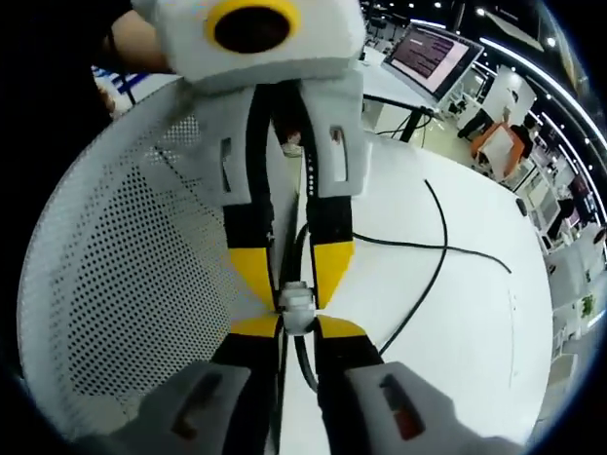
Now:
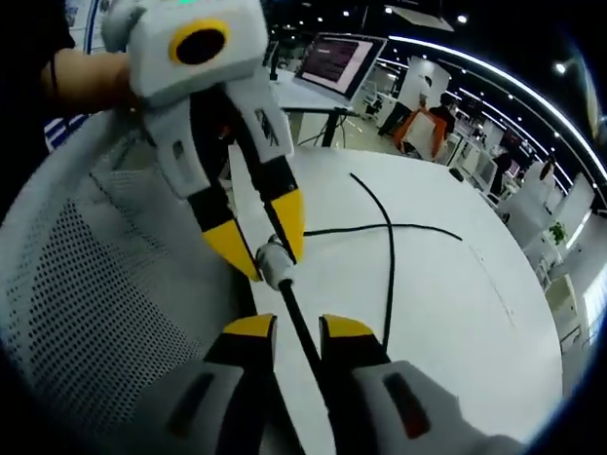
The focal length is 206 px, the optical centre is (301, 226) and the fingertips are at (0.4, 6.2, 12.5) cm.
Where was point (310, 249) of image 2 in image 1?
[363, 253]
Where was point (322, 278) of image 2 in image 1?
[365, 283]
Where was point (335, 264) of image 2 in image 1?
[381, 272]
